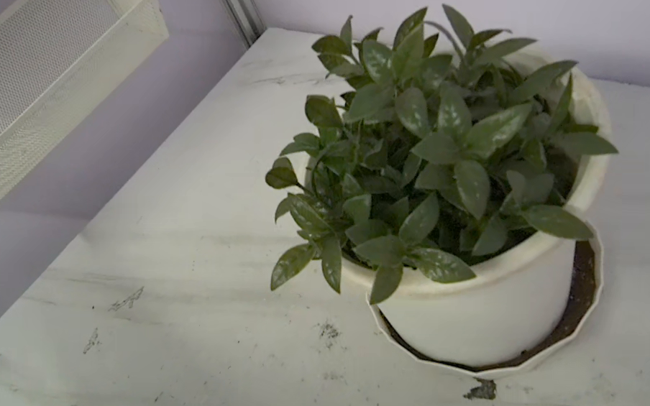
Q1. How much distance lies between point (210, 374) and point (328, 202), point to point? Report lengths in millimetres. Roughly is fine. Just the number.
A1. 234

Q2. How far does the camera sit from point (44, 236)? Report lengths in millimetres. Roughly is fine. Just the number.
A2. 640

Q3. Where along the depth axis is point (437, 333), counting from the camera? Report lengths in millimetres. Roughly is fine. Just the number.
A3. 299

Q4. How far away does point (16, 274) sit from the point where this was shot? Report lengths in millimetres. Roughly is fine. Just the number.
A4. 627

